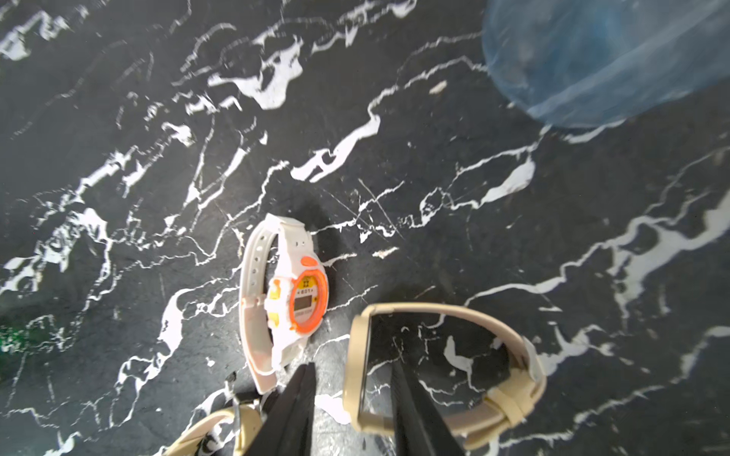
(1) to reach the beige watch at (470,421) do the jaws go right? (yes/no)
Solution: Yes.
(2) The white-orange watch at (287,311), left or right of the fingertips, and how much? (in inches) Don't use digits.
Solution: Left by one inch.
